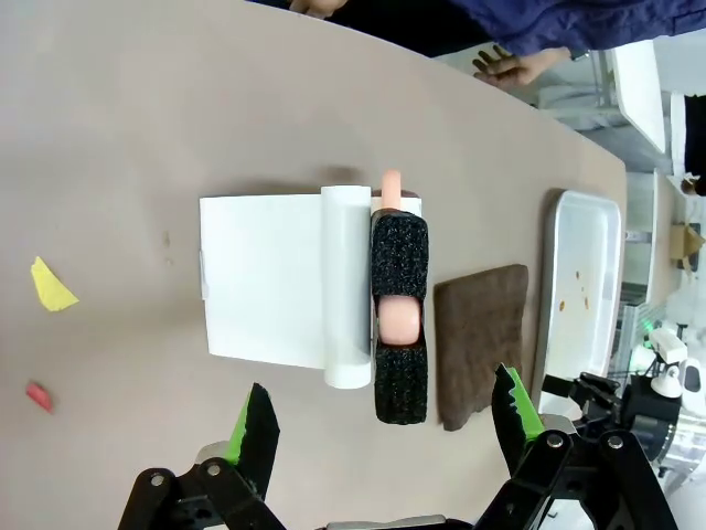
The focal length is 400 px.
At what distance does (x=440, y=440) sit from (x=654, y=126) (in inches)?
52.30

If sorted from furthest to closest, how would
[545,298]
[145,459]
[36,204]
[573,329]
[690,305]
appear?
[690,305] → [573,329] → [545,298] → [145,459] → [36,204]

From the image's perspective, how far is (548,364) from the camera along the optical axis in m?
0.576

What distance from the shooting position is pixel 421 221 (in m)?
0.138

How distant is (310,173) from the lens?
28.2 cm

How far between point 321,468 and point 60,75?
362mm

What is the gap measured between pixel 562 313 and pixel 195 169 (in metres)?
0.563

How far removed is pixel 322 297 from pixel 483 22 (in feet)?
1.272

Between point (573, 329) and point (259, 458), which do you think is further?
point (573, 329)

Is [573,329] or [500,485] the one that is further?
[573,329]

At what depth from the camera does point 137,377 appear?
0.225m

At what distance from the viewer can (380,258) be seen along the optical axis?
14.0 centimetres

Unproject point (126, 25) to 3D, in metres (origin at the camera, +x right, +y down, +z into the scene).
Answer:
(-0.148, -0.164, 0.182)

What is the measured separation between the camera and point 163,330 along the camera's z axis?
0.764ft

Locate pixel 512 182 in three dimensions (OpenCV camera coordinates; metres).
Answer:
(0.182, -0.123, 0.444)

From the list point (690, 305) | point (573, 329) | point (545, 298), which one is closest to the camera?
point (545, 298)

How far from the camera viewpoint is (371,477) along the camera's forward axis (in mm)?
368

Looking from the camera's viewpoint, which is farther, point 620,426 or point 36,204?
point 620,426

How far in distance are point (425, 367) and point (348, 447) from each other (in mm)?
231

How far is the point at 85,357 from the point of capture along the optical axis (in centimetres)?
20.3

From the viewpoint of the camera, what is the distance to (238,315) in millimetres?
240

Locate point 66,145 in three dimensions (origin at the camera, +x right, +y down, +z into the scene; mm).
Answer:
(-172, -82, 178)

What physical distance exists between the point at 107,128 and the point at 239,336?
15.5cm
